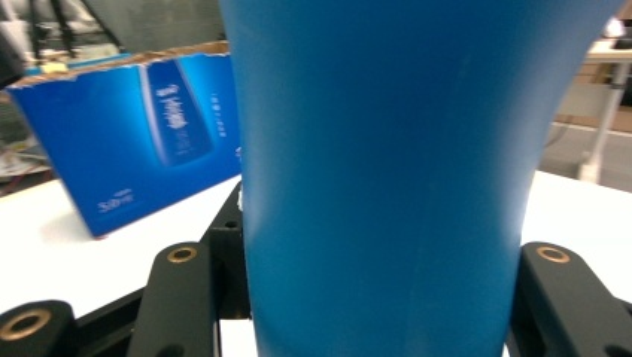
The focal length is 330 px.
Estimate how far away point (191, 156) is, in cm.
39.6
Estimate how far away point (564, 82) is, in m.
0.047
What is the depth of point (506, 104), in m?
0.043
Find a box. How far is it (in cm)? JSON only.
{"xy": [133, 118], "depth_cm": 34.1}
